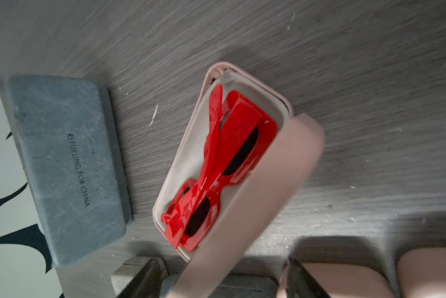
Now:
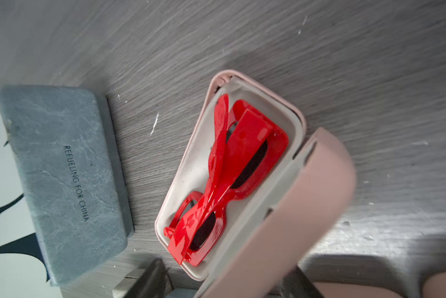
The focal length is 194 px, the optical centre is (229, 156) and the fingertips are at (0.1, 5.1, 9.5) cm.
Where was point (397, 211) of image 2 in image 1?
[375, 193]
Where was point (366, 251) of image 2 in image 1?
[347, 232]
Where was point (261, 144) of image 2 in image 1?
[252, 131]
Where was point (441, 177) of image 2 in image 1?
[413, 161]
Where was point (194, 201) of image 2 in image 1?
[190, 188]
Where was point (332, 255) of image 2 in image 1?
[318, 237]
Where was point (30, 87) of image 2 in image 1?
[37, 77]
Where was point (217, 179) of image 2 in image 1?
[210, 165]
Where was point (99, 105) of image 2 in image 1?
[101, 96]
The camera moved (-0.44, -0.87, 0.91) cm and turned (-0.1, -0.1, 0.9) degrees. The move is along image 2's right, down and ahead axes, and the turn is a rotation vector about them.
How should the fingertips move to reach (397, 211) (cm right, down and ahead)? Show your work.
Same point in image 1: (375, 193)
Lens distortion: small
With the camera's turn undone = (375, 193) rotated by (0.1, 0.1, -0.9) degrees = (376, 190)
Parallax in x = 376 − 397 = -21 px
Pixels from centre = 376 − 229 = 147 px
Depth = (focal length × move right − pixels from centre × move ahead) / parallax = (194 × (-0.44) − 147 × 0.91) / (-21) = (-85.36 − 133.77) / (-21) = -219.13 / (-21) = 10.4 cm
Right of the camera ≈ 9.1 cm
Down from the camera ≈ 2.7 cm
From the fingertips = (right, down, depth) − fingertips = (9.1, 2.7, 10.4) − (0.1, 5.1, 9.5) = (9.0, -2.4, 0.9) cm
Between the fingers? no
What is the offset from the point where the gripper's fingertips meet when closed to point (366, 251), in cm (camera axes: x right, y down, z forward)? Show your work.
Same point in image 1: (347, 232)
Lens distortion: small
With the camera's turn undone = (347, 232) rotated by (0.1, 0.1, -0.9) degrees = (349, 230)
Parallax in y = 230 − 251 = -21 px
Pixels from centre = 230 − 156 = 74 px
Depth = (focal length × move down − pixels from centre × move ahead) / parallax = (194 × (-0.87) − 74 × 0.91) / (-21) = (-168.78 − 67.34) / (-21) = -236.12 / (-21) = 11.2 cm
Right of the camera ≈ 8.0 cm
Down from the camera ≈ 5.1 cm
From the fingertips = (right, down, depth) − fingertips = (8.0, 5.1, 11.2) − (0.1, 5.1, 9.5) = (7.9, 0.0, 1.7) cm
Between the fingers? no
